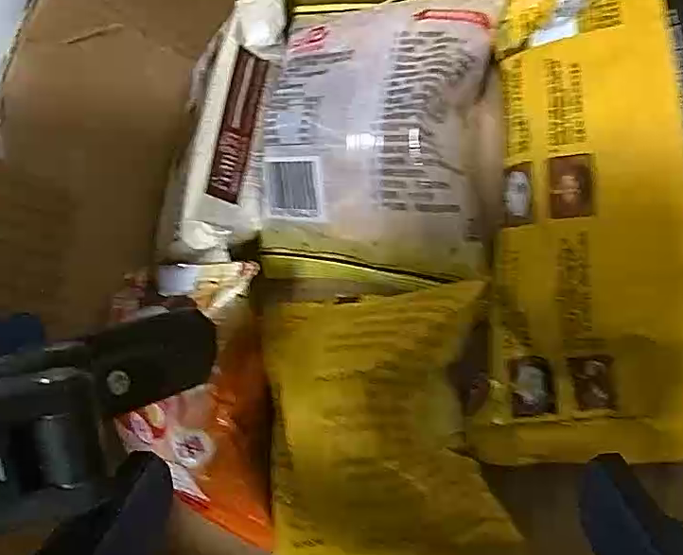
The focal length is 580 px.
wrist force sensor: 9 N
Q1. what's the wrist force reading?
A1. The wrist force sensor reads 9 N.

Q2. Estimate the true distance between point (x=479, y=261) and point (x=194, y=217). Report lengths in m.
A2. 0.085

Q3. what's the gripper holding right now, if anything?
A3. nothing clearly held

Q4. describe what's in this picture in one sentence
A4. Several colorful packaged items, including yellow, orange and whitish packets, sit in what looks like a cardboard box, with dark gripper parts at the lower edges.

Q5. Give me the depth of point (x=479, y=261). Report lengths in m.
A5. 0.147

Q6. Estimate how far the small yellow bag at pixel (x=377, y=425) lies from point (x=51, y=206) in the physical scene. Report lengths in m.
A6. 0.134

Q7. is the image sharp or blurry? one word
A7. Blurry

